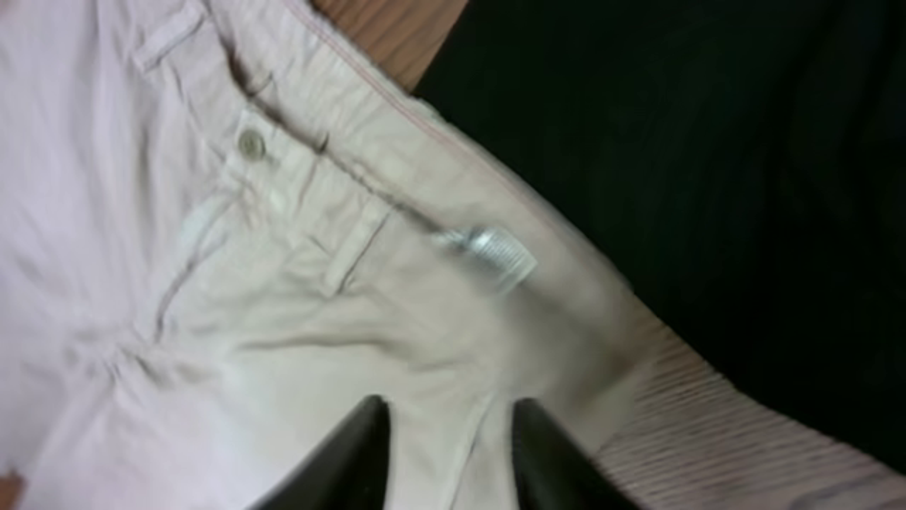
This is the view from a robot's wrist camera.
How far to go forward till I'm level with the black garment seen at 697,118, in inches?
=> 3.7
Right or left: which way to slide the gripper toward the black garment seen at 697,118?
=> right
